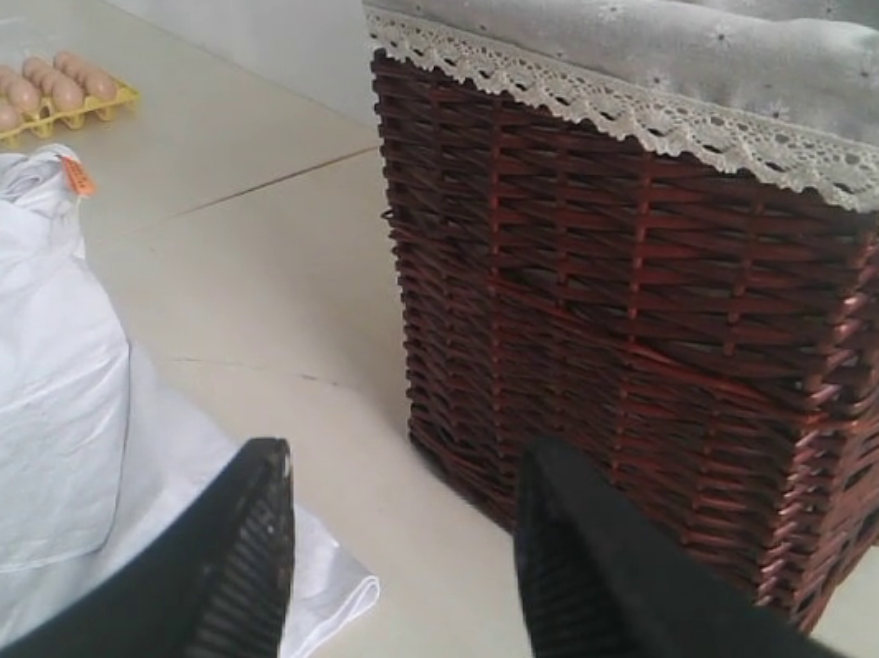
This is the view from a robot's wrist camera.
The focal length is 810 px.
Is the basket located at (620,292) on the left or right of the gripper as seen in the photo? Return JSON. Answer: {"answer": "right"}
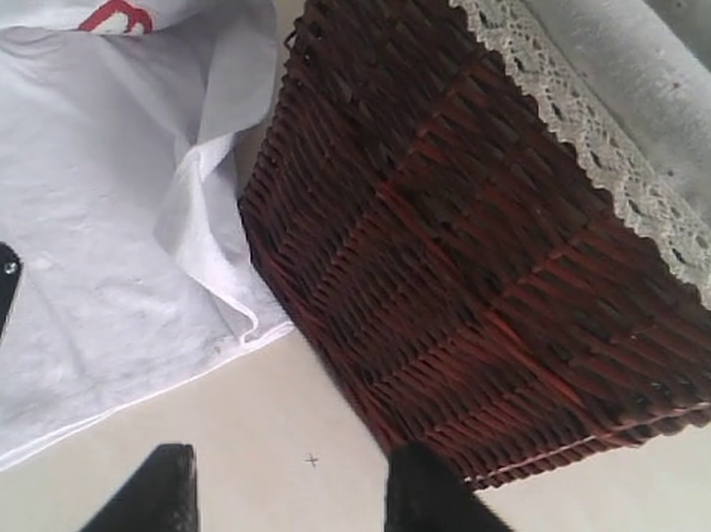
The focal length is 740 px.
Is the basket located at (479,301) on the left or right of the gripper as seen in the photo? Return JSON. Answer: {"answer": "right"}
